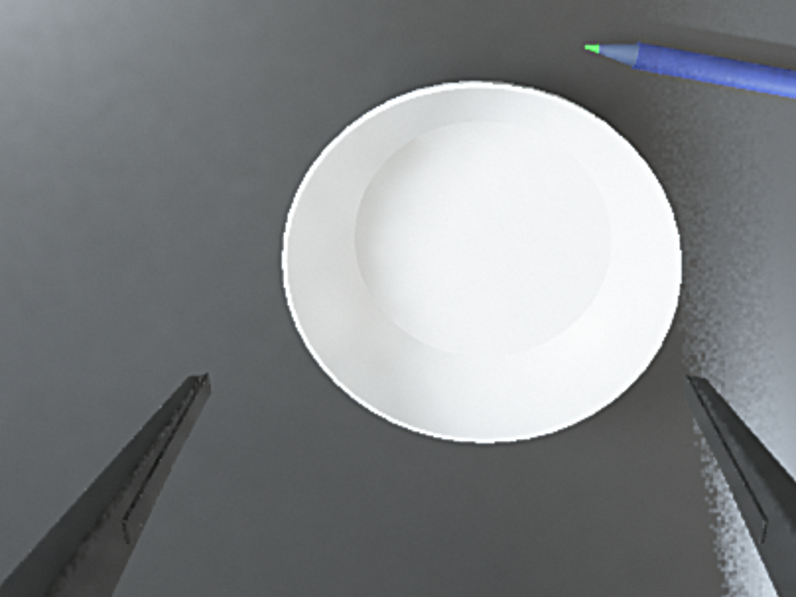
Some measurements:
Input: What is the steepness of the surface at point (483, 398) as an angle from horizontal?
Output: 55°
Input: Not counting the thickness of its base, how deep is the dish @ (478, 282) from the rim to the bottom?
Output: 26 millimetres
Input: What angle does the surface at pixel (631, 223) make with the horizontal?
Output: 43°
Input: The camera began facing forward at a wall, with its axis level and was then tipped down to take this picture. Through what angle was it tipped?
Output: 61°
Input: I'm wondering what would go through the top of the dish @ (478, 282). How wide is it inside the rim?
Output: 116 millimetres
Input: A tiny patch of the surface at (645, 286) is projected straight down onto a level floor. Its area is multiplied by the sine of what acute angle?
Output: 35°
